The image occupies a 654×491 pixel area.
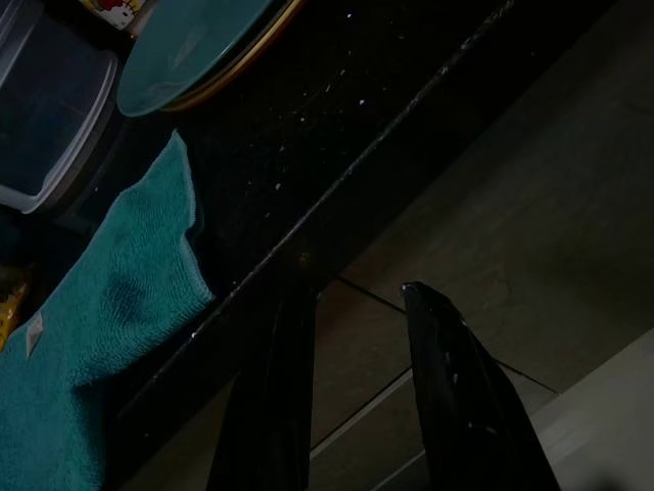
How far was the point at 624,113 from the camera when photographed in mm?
239

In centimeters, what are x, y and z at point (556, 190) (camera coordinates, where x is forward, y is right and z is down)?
(26.6, 15.0, -3.0)

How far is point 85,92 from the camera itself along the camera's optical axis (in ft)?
1.51

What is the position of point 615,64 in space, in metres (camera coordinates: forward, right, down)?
(0.205, 0.145, -0.085)

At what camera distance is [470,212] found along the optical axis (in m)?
0.24

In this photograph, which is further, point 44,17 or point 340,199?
point 44,17

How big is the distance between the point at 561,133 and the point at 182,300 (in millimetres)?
216

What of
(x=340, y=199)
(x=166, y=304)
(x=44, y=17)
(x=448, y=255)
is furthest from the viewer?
(x=44, y=17)

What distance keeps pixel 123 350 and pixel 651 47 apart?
29.5cm

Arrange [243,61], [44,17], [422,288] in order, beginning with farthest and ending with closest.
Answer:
1. [44,17]
2. [243,61]
3. [422,288]

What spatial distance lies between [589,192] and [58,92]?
19.92 inches

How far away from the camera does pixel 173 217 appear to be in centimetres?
23.4

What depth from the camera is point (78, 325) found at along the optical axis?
0.21 m

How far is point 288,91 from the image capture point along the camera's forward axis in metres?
0.21

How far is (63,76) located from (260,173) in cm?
37.8

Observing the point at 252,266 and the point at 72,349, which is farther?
the point at 72,349

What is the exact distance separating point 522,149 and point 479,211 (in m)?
0.04

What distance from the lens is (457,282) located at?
0.29m

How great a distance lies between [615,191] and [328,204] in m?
0.25

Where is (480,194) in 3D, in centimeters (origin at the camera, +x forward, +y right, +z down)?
(23.6, 8.9, -2.4)

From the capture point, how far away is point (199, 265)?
19.0cm

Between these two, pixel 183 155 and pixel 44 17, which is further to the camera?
pixel 44 17

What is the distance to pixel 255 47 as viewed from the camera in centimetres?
22.4
